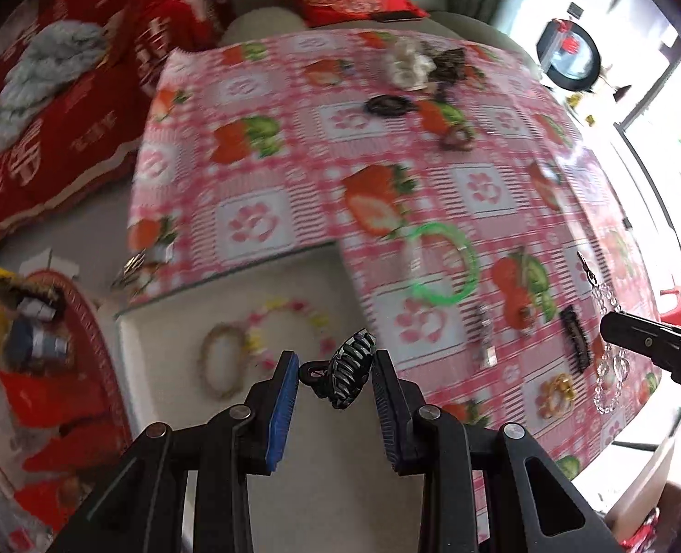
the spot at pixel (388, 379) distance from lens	9.5 centimetres.
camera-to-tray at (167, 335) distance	21.4 centimetres.
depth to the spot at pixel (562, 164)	31.9 centimetres.
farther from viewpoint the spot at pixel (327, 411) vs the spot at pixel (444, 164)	The spot at pixel (444, 164).
